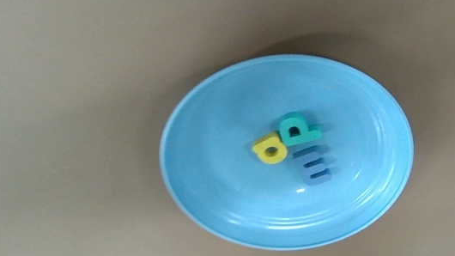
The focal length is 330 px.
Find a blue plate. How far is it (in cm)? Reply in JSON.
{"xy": [257, 204], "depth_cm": 30.6}
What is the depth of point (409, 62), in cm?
23.4
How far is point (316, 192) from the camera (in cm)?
29.9
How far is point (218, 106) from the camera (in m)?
0.246
